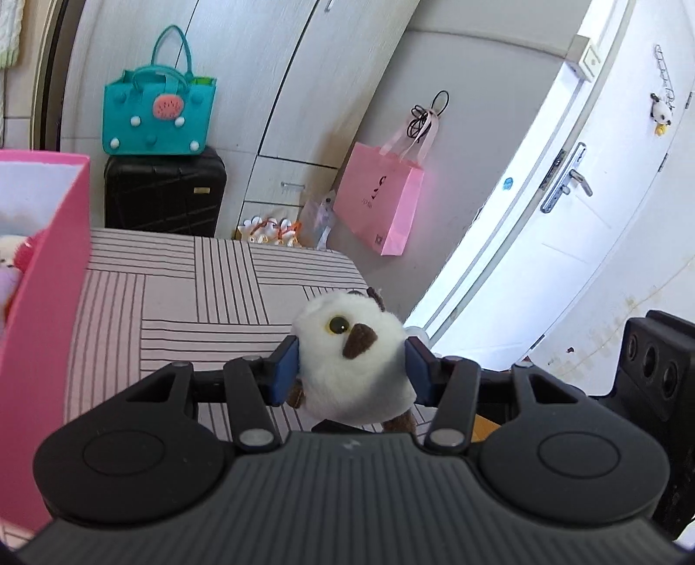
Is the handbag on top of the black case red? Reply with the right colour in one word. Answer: Teal
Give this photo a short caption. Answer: Gripper holding a plush bird
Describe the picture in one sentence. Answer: A black gripper holds a white plush bird over a striped surface in a room with pale cabinets, bags and an open white door.
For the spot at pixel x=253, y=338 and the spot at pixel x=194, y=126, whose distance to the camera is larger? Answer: the spot at pixel x=194, y=126
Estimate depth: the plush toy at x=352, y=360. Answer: ~146mm
